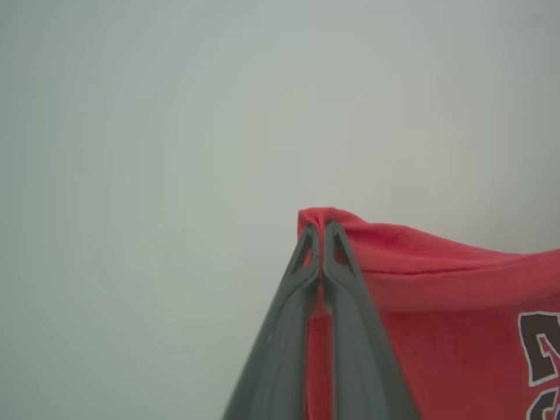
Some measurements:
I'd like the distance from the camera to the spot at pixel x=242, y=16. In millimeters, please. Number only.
407
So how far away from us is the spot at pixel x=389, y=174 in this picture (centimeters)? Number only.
43.6
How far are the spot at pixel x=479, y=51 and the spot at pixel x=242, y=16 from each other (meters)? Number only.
0.379
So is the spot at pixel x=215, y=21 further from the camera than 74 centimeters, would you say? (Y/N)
N.
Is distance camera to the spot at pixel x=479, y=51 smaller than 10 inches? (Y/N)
N.
